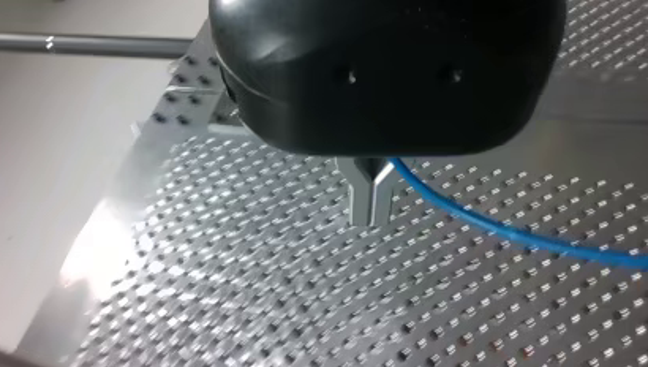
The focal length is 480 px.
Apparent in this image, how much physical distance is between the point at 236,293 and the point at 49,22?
2.06 m

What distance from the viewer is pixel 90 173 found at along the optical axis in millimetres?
1493

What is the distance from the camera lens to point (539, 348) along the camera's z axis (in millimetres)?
322

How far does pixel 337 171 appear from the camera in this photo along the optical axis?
1.449 feet

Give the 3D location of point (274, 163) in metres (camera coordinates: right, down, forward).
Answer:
(-0.048, -0.019, 0.461)

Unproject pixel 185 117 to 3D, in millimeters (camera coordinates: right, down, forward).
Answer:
(-148, -70, 520)

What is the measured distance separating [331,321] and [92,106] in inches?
62.14

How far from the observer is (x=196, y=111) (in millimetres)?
523

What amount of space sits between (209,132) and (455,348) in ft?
1.05

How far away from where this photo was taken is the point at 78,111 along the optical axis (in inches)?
65.79

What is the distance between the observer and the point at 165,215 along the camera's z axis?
450 mm

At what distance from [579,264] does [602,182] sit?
0.260 ft

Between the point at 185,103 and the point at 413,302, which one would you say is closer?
the point at 413,302

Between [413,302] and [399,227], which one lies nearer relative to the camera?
[413,302]

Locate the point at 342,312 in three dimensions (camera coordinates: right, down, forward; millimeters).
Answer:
(14, 98, 363)

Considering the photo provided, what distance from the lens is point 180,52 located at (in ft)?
2.13

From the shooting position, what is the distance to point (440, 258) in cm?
37.3

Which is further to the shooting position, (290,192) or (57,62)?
(57,62)

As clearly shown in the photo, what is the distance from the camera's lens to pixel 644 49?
0.46 metres

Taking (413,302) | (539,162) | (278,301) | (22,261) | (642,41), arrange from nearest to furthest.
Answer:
(413,302)
(278,301)
(539,162)
(642,41)
(22,261)

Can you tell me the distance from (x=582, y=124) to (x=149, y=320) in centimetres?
40.4

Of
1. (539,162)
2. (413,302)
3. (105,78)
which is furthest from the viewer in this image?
(105,78)

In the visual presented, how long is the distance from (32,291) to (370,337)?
123.6cm
